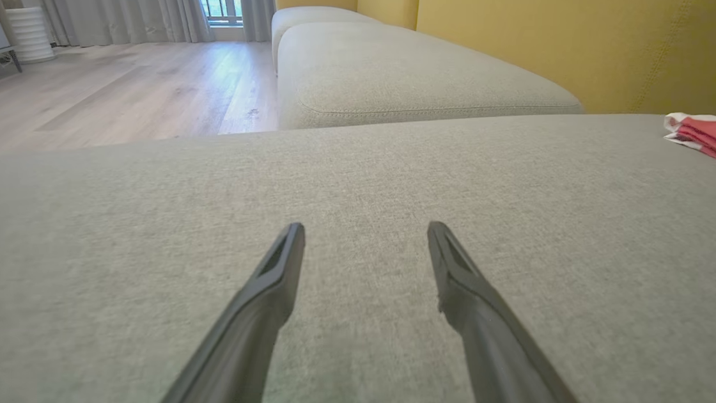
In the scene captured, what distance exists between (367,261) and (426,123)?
0.208 meters

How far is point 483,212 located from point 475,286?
0.098 m

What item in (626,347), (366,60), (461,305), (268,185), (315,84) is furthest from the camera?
(366,60)

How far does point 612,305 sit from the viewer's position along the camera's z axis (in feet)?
0.387

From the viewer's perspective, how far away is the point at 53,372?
0.311 feet

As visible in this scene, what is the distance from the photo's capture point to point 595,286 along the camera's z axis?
125mm

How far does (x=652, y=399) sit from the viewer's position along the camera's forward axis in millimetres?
90

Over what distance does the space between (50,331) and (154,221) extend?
0.206 ft

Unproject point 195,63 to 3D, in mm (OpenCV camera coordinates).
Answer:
(-1164, -995, 2250)

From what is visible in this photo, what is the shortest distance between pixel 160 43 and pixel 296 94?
3232 millimetres

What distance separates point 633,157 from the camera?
0.777ft

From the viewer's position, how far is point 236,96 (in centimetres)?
162.9

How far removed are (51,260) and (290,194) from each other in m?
0.111

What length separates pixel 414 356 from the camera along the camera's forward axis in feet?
0.333

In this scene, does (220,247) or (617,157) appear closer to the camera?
(220,247)

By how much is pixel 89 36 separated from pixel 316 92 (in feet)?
11.802

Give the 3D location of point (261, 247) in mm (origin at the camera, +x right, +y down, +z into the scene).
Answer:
(-44, 21, 142)

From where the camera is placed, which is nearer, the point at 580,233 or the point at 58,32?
the point at 580,233

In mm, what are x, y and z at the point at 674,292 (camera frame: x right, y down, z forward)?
(134, 38, 124)

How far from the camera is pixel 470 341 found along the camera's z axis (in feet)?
0.239

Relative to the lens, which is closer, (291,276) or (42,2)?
(291,276)

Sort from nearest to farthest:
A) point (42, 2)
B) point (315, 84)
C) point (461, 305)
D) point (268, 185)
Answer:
point (461, 305), point (268, 185), point (315, 84), point (42, 2)

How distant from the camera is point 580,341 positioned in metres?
0.106
